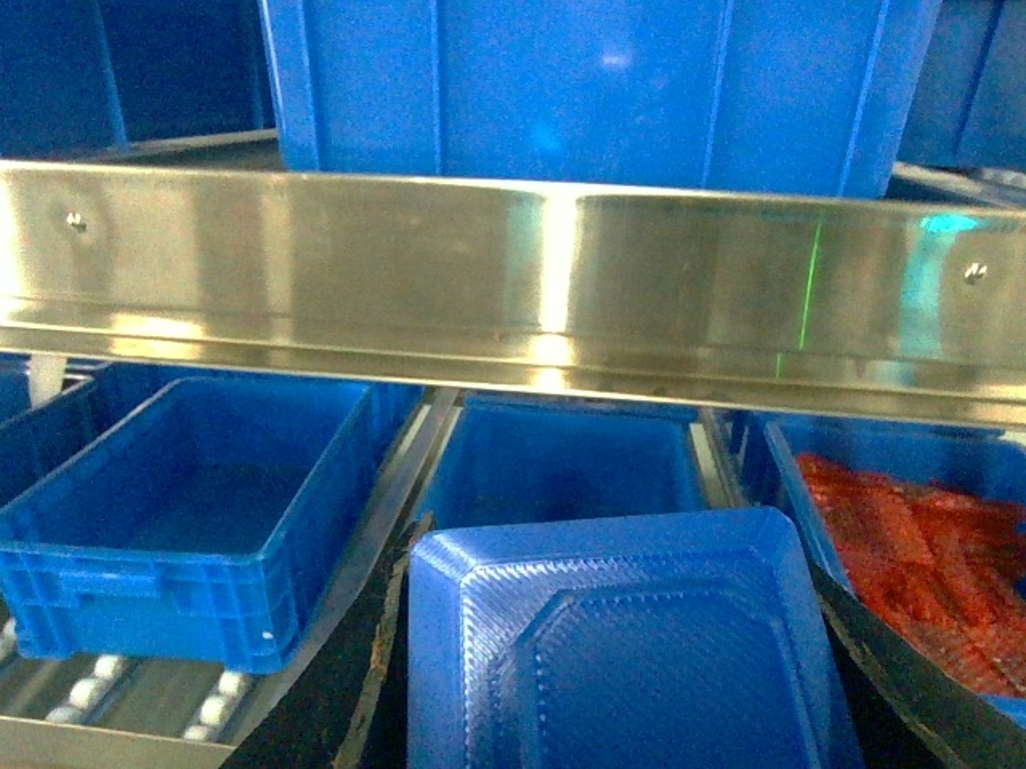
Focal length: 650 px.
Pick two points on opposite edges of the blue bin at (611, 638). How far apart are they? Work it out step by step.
Physical size ≈ 4.7 cm
Edges: (411, 638), (826, 638)
Apparent size = 826 − 411 = 415 px
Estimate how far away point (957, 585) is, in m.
0.741
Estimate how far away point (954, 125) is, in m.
0.684
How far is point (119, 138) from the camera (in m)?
0.456
